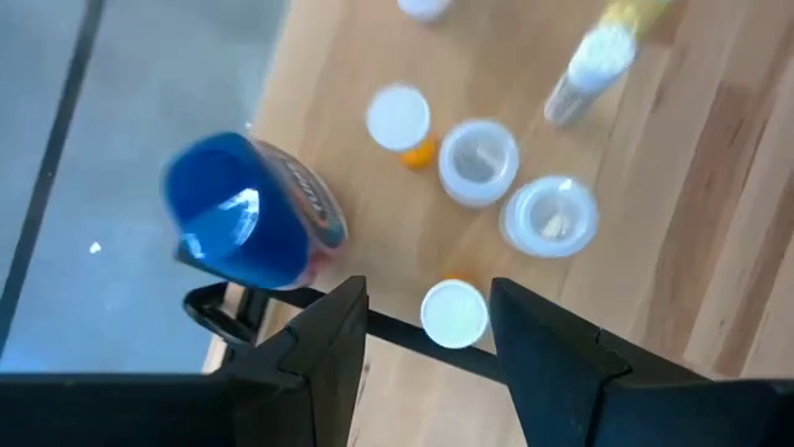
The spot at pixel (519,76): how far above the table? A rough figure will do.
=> The spot at pixel (519,76) is 6 in above the table.
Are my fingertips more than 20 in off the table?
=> No.
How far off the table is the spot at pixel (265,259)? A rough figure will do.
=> Measured up from the table, the spot at pixel (265,259) is at 9 in.
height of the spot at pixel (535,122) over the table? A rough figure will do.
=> Relative to the table, the height of the spot at pixel (535,122) is 6 in.
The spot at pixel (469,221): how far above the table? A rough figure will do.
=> Measured up from the table, the spot at pixel (469,221) is at 6 in.
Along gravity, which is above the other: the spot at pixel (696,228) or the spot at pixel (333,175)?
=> The one that's higher is the spot at pixel (333,175).
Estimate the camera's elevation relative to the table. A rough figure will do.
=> The lens's height over the table is 14 in.
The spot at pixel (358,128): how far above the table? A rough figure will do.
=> The spot at pixel (358,128) is 6 in above the table.
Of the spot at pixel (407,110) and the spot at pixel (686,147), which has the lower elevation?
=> The one that's lower is the spot at pixel (686,147).
